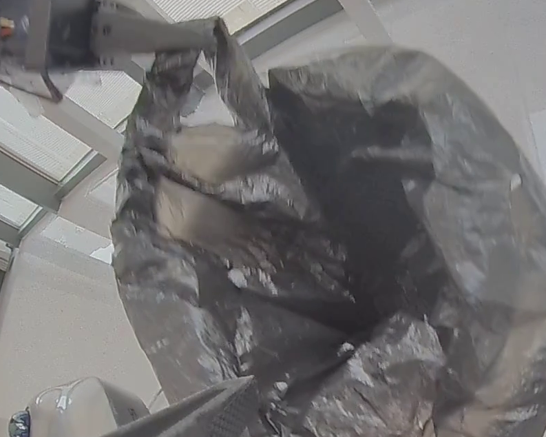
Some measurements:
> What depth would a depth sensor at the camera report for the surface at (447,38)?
0.499 meters
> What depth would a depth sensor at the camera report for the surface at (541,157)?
0.312 meters
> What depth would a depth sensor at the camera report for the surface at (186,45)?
0.224 meters
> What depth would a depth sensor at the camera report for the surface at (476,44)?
0.448 meters
